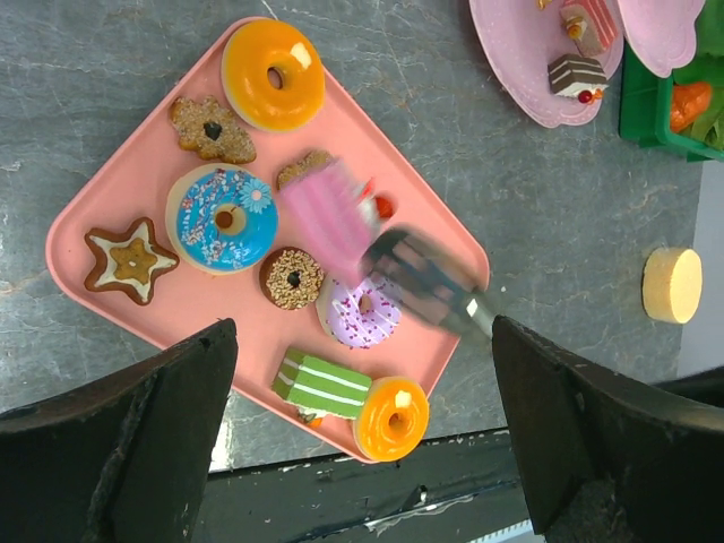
If this photo were flipped left to right, would the big toy donut at (273, 72) appear to the left or right of the star-shaped toy cookie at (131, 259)?
left
If the arm adds an item to the left end of the row formed by the star-shaped toy cookie and the big toy donut at (273, 72), which one does it go next to, the star-shaped toy cookie or the big toy donut at (273, 72)?
the star-shaped toy cookie
If an object at the centre and the blue-glazed toy donut at (222, 217) were listed from right to left, would the blue-glazed toy donut at (222, 217) be listed after or before the centre object?
after
If you faced the camera, which of your ears, left or right, would be farther from the blue-glazed toy donut at (222, 217)?
left
